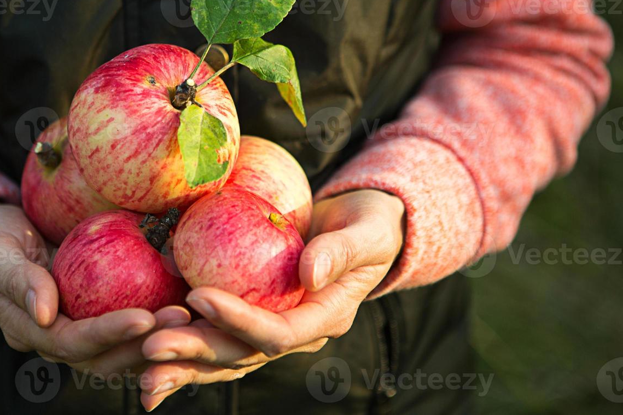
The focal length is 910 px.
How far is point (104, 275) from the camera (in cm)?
40.5
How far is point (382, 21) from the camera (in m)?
0.498
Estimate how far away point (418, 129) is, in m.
0.506
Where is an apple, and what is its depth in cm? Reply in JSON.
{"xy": [145, 128], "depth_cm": 40.0}
